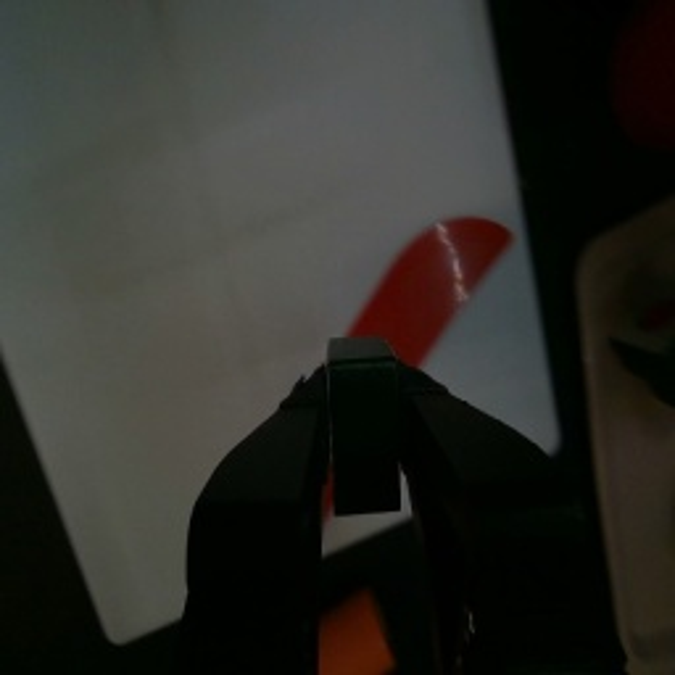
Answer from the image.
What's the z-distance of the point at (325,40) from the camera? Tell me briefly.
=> Estimated at 19.5 cm.
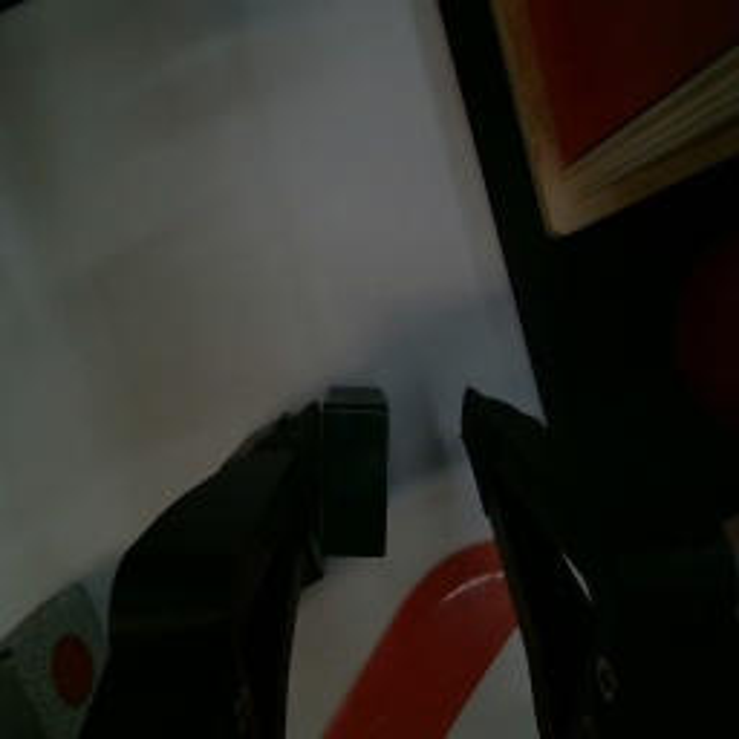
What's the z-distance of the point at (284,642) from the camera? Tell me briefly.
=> Estimated at 10.5 cm.
